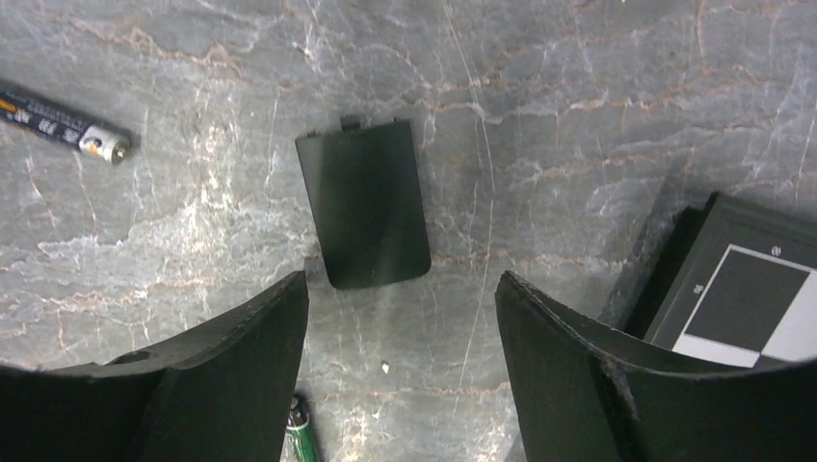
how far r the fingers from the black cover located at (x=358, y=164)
4.3cm.

